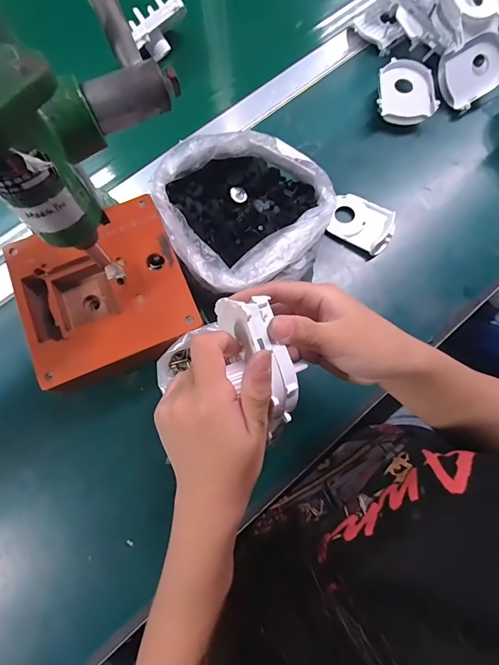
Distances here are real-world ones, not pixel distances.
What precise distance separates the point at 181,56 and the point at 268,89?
1.813ft

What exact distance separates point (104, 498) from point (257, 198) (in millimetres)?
364

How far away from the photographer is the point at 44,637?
333 millimetres

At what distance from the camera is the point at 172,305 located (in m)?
0.339

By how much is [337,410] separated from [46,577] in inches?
12.60

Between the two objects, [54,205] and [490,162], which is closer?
[54,205]

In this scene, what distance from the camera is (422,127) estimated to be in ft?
1.546

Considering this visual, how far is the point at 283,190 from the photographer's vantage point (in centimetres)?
43.3

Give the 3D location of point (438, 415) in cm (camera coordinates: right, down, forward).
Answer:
(15.8, 6.9, 30.6)

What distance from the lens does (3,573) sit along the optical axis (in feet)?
1.131

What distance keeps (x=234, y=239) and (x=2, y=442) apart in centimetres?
32.1

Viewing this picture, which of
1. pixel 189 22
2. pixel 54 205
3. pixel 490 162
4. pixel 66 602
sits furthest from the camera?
pixel 189 22

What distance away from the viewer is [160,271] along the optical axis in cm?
34.5

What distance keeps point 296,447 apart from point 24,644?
0.987ft

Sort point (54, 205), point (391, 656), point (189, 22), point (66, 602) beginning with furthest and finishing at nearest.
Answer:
point (189, 22) > point (66, 602) > point (54, 205) > point (391, 656)

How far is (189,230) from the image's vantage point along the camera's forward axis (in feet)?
1.230

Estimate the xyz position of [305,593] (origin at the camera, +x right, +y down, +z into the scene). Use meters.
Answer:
(0.034, 0.156, 0.220)

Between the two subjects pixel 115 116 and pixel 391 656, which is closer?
pixel 391 656

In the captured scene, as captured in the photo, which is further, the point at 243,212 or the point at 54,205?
the point at 243,212

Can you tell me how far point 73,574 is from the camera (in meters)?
0.346

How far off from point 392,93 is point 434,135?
7.7cm

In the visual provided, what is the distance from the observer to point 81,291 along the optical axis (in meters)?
0.376

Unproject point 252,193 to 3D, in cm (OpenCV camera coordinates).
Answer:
(0.4, -16.5, 43.4)
